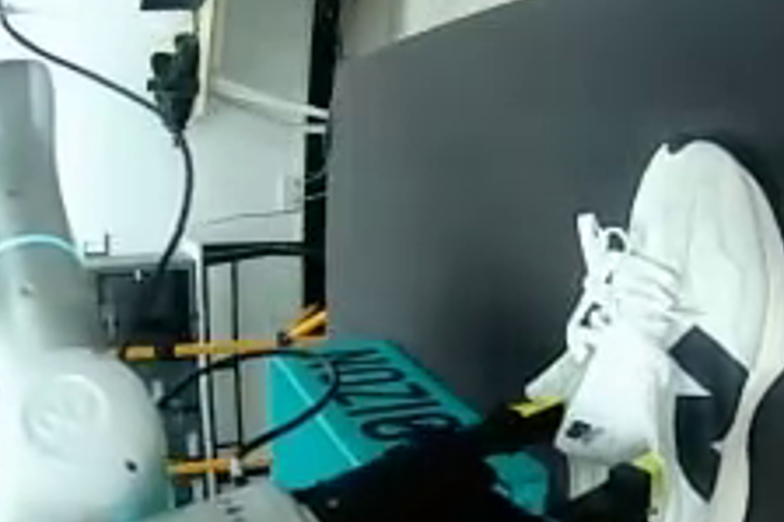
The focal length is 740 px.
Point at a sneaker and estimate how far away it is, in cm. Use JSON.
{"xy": [680, 331], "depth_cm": 41.5}
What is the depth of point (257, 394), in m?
3.432
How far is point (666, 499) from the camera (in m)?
0.418
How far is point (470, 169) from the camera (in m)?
0.751
